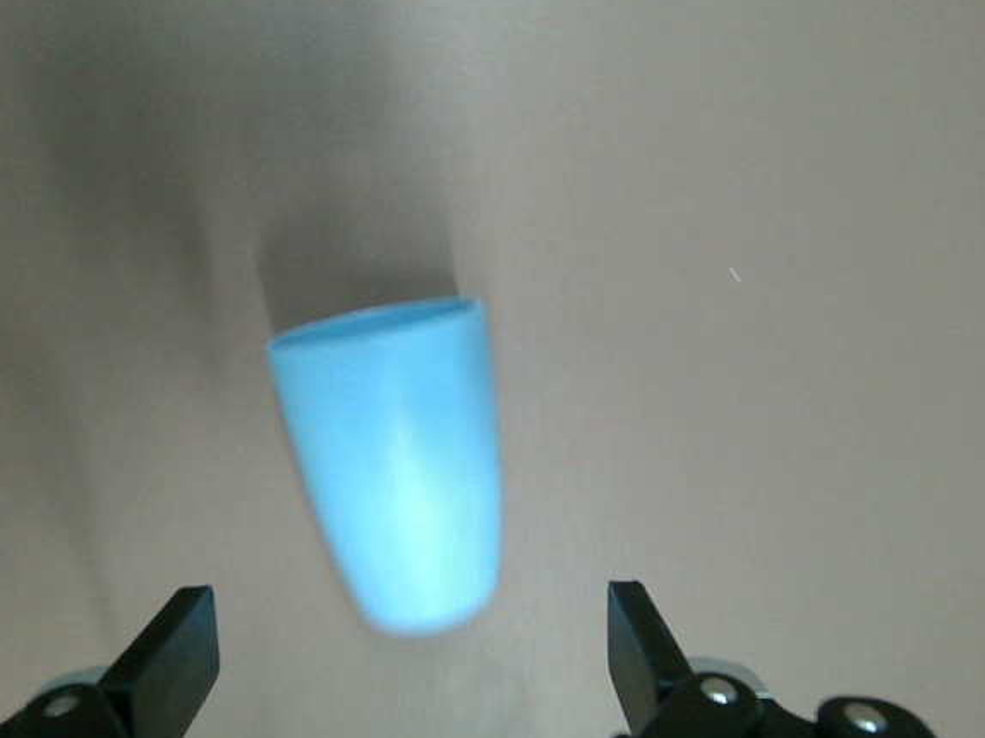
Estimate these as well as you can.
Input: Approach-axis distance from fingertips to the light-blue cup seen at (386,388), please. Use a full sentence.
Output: The along-axis distance from the fingertips to the light-blue cup seen at (386,388) works out to 4.1 centimeters.
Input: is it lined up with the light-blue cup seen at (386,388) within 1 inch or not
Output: No
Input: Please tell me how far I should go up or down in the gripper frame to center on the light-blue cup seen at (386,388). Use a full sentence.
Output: The TCP, moving up or down in the gripper's frame to center on the light-blue cup seen at (386,388), needs to go 4.5 centimeters up.
